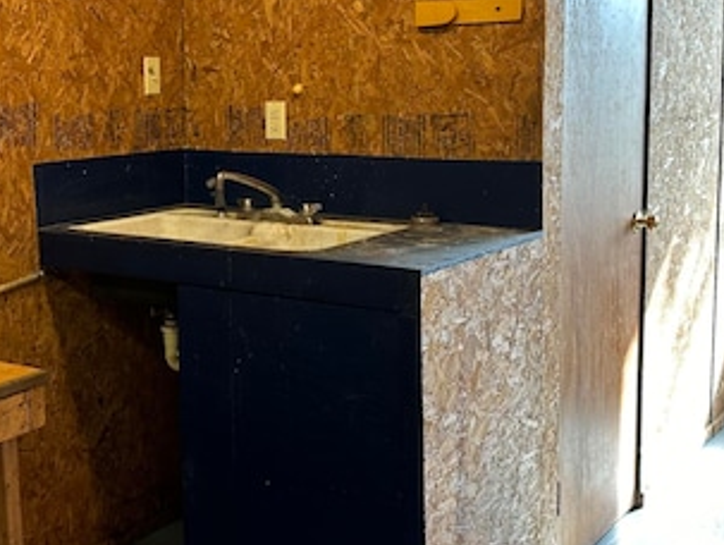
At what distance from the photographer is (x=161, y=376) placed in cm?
335

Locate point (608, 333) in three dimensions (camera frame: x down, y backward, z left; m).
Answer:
(0.18, -3.26, -0.72)

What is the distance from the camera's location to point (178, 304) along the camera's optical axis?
8.39 ft

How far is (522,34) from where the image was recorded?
268cm

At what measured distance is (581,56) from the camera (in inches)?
114

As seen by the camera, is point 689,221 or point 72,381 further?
point 689,221

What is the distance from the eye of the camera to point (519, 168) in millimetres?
2730

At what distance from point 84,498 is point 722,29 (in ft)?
9.71

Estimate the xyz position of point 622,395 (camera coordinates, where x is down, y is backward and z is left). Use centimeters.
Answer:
(38, -343, -80)

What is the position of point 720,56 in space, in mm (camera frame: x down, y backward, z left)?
(-842, -4188, -1368)

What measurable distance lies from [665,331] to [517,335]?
1.29 m

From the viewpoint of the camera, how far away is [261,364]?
7.96 ft

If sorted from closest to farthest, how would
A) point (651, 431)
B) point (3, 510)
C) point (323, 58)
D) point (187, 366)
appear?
point (3, 510), point (187, 366), point (323, 58), point (651, 431)

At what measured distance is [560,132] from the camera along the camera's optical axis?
2.79m

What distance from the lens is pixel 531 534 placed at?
2828mm

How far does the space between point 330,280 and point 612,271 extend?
49.9 inches

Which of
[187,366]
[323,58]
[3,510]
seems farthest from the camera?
[323,58]

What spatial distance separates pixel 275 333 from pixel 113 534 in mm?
1202

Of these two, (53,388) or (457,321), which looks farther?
(53,388)

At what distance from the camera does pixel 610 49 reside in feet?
10.1

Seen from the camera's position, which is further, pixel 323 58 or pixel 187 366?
pixel 323 58

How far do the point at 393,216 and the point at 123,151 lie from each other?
2.74ft

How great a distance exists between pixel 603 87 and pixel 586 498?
1.21 m
